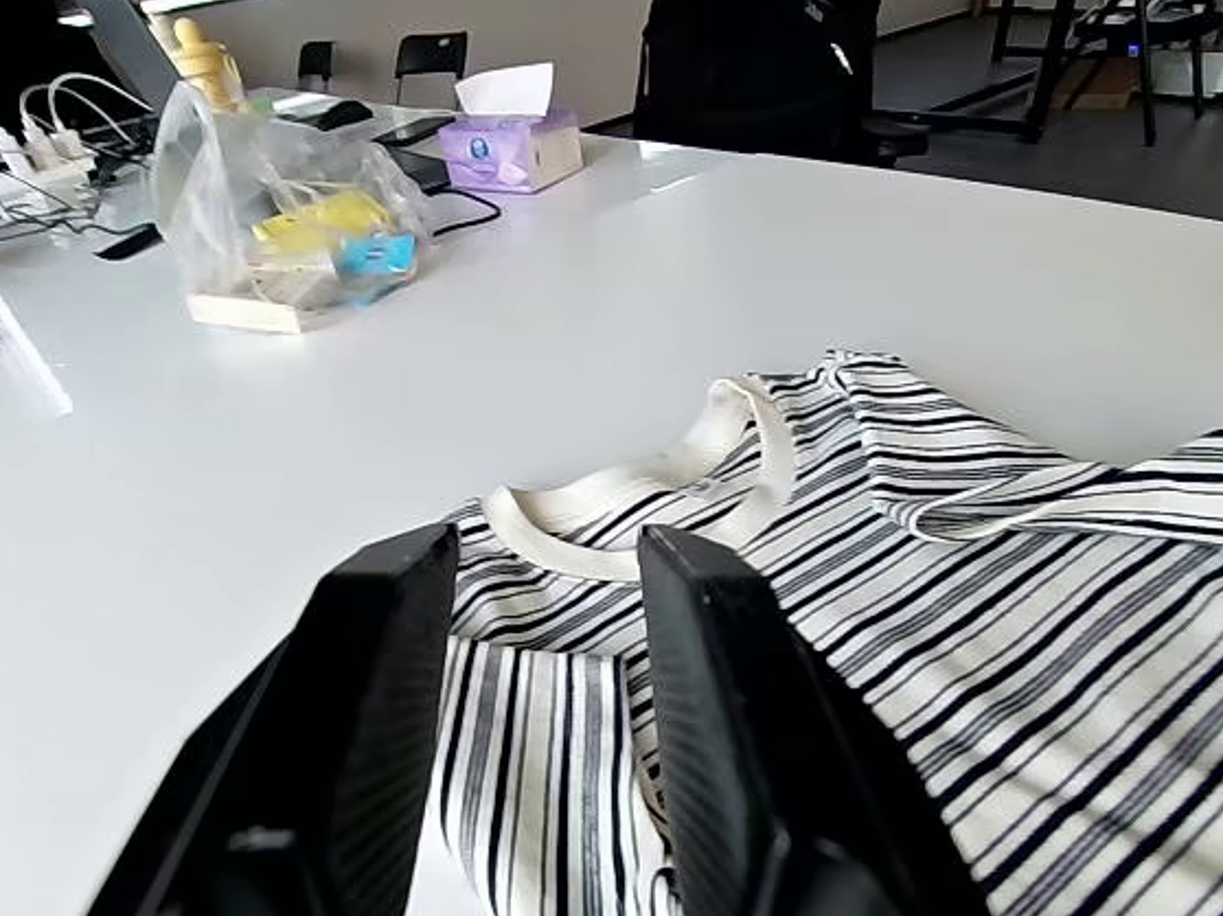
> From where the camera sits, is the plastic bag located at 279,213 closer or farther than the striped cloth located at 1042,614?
Farther.
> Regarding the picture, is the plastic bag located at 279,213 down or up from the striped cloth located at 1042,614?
Up.
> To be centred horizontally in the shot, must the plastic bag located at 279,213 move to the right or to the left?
Right.
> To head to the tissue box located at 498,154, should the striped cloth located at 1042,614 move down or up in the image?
Up.
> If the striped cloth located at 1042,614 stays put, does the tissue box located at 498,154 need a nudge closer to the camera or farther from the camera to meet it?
Closer.
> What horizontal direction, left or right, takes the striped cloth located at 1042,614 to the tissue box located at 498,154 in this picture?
Left.
